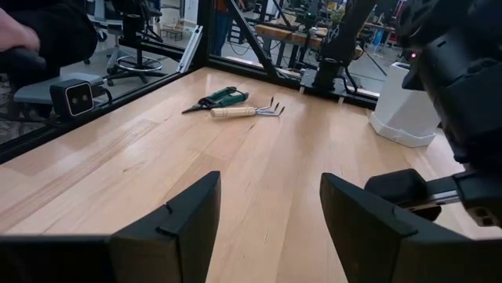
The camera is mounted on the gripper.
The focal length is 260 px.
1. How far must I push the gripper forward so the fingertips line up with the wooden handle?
37.8 centimeters
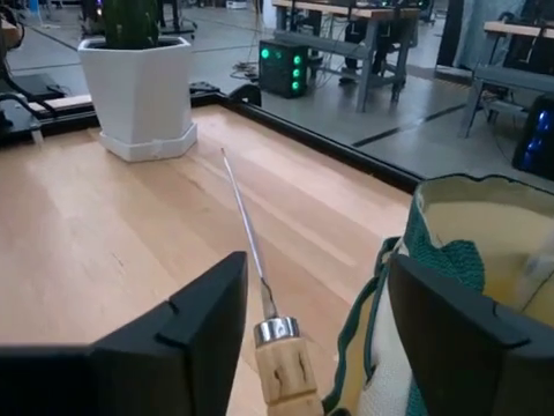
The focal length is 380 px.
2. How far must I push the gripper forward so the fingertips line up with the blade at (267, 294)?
16.1 centimeters
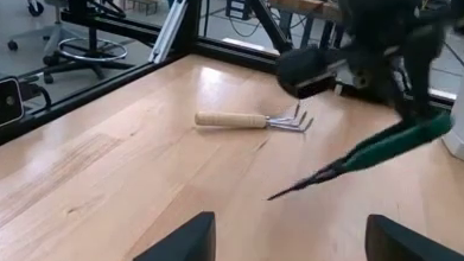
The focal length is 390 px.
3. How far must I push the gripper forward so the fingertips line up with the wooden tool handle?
36.5 centimeters
